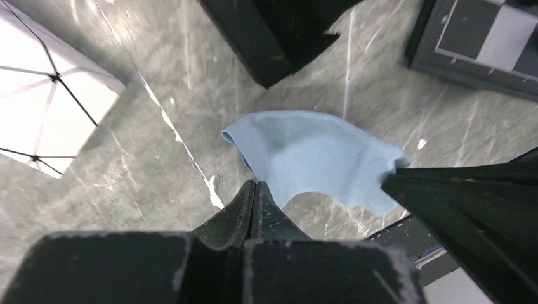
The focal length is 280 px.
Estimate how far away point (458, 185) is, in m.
0.127
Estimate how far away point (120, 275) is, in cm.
3.1
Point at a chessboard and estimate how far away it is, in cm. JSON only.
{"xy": [473, 45], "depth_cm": 18.2}
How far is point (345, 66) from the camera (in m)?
0.188
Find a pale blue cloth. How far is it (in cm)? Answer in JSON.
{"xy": [309, 153], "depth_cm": 15.6}
